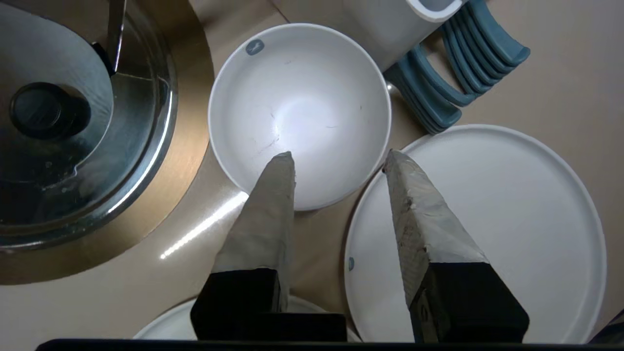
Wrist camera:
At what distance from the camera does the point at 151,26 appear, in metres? 0.260
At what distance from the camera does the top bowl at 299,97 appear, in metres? 0.228
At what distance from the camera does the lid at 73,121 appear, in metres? 0.246
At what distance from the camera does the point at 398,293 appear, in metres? 0.268
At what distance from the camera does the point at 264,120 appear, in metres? 0.226
